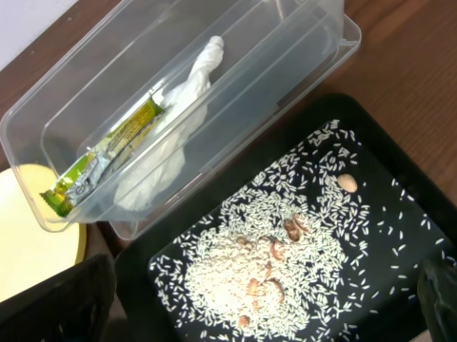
the yellow plate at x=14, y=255 side-to-side offset relative to the gripper: Left by 29.2 cm.
sideways move to the shallow glossy black rectangular tray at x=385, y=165: Right by 10.8 cm.
TCP approach distance the yellow plate: 21.0 cm.
fingers to the shallow glossy black rectangular tray forward along the tool axis: 18.0 cm.
